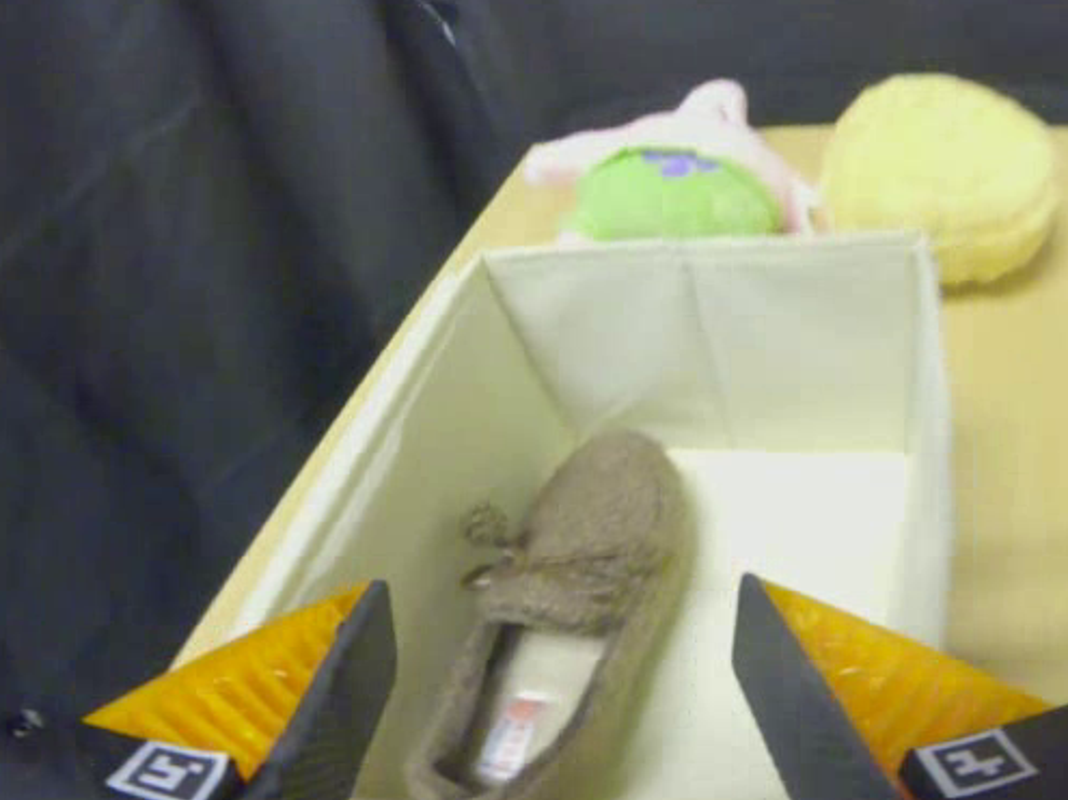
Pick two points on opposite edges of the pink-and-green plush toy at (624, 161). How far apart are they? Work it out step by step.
True size ~ 18.5 cm
Endpoints: (522, 165), (779, 156)
Size in pixels = sqrt((779 - 522)**2 + (165 - 156)**2) = 257 px
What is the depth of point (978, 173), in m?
0.36
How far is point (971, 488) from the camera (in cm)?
32.2
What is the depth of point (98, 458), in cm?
52.3
